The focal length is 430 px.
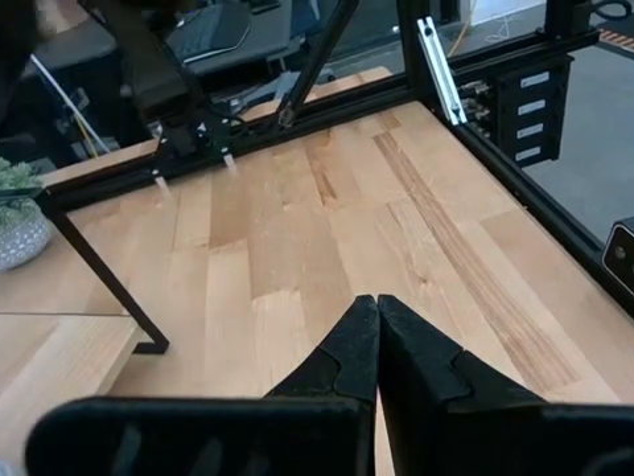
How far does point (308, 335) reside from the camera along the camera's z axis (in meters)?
0.37

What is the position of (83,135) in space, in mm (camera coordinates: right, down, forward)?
(-494, -217, 925)

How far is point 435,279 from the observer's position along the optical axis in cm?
37.5

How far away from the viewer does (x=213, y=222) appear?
53.8cm

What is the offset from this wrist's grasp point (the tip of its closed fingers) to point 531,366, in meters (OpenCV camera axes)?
(0.136, 0.071, 0.184)

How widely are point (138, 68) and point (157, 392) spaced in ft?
1.28

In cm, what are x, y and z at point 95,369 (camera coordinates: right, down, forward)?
(-17.6, 10.5, 34.4)

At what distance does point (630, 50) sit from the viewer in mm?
2310

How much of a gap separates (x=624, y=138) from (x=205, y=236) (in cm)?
197.9

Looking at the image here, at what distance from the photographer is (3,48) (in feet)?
0.54

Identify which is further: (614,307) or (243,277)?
(243,277)

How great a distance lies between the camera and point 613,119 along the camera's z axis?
1902mm

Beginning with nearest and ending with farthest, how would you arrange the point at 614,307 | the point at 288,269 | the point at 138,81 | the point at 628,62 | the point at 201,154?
the point at 614,307
the point at 288,269
the point at 138,81
the point at 201,154
the point at 628,62

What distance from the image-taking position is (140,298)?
1.523 ft

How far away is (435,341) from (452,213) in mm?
382

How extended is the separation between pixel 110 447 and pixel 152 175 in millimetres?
666

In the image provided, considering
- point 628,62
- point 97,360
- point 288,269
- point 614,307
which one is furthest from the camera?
point 628,62

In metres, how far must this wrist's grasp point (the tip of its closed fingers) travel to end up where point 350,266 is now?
0.31

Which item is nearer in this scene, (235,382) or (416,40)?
(235,382)

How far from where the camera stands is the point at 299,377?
0.213 ft

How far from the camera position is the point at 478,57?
66.4cm

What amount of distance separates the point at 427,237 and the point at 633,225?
17.3 cm

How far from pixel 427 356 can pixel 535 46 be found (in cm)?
72.7

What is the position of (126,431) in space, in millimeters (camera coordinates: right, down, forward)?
(-15, 16, 35)

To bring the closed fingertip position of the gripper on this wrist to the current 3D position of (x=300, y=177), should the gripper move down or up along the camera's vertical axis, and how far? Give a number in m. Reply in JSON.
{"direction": "up", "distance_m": 0.099}

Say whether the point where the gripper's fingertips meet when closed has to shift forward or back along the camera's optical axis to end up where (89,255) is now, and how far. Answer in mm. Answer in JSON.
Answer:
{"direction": "forward", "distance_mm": 218}

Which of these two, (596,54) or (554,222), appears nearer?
(554,222)
